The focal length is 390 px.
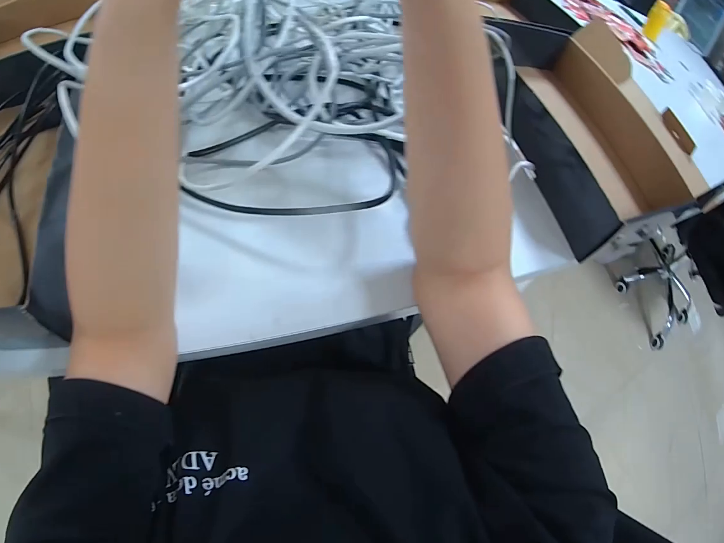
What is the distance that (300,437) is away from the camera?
0.22 m

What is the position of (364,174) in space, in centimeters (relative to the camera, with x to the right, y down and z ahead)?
(0.3, -9.2, 36.5)

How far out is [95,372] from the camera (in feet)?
0.59

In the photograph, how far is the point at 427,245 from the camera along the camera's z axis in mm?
271

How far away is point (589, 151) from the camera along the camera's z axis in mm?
486

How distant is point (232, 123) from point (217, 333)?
22.2cm

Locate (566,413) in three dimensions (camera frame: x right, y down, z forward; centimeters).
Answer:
(13.7, 9.2, 21.8)

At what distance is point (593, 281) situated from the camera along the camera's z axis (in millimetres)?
1440

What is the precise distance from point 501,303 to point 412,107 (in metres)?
0.14

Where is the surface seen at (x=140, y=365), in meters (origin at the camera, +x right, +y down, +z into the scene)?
(-0.124, 0.057, 0.194)

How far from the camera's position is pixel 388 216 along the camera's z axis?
0.34m

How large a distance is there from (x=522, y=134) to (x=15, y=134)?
1.819 feet

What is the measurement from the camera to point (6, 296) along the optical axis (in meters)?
0.23

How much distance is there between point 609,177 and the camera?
1.556 feet

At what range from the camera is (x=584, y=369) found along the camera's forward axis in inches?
50.13
